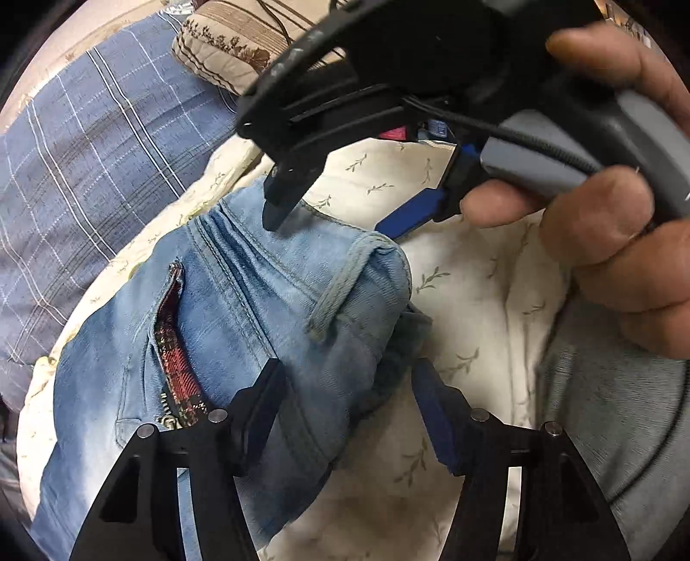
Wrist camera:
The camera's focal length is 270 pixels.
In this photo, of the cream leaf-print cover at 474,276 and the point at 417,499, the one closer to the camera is the point at 417,499.
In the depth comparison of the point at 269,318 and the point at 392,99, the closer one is the point at 392,99.
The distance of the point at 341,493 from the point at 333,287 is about 10.7 centimeters.
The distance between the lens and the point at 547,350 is 12.7 centimeters.
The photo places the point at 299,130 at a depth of 8.4 centimeters.
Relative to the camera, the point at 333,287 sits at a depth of 11.7 centimeters.
